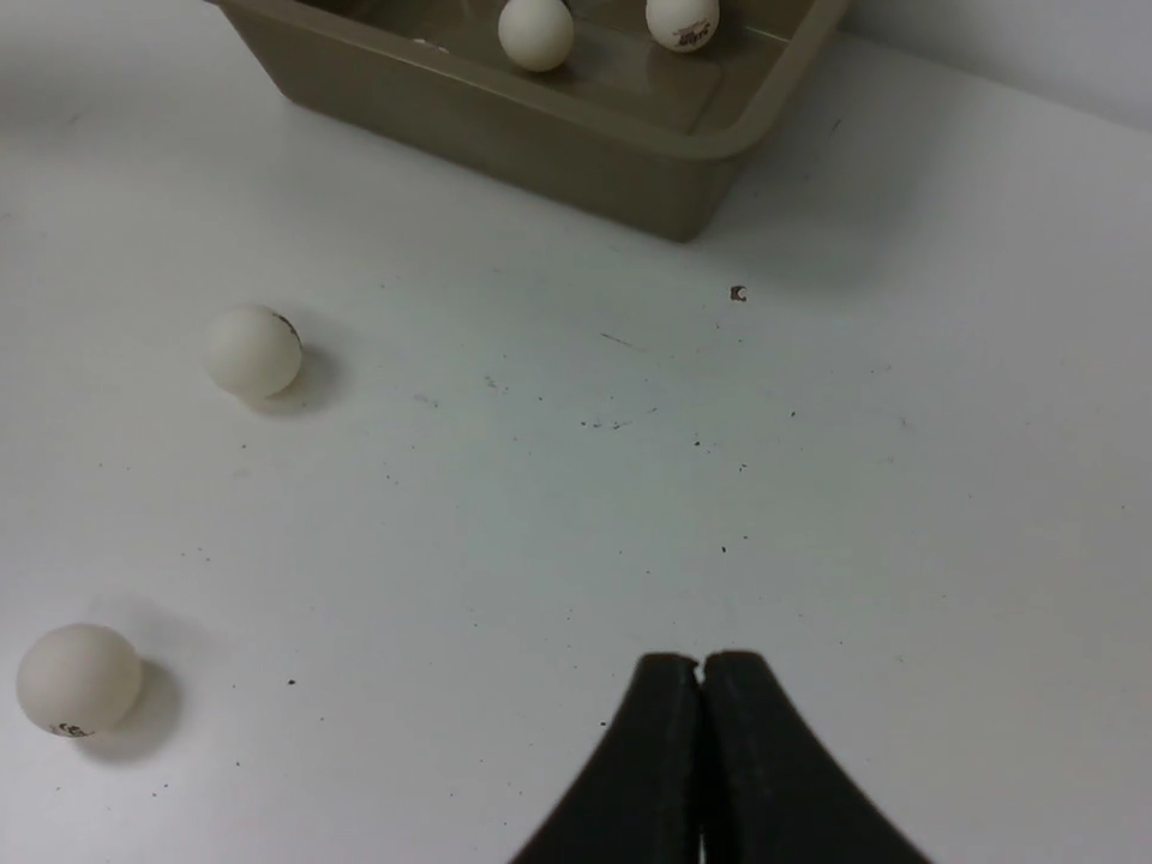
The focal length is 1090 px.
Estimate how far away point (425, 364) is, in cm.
50.4
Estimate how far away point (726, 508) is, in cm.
46.8
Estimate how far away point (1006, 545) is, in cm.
46.4
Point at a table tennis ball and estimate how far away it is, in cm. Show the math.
Position in the image: (78, 673)
Opposite edges: (78, 624), (78, 737)
Span in the image = 737 - 624 = 113 px
Physical span ≈ 4.0 cm
Depth = focal length · physical span / span in the image = 1090 · 4.0 / 113 = 38.6 cm
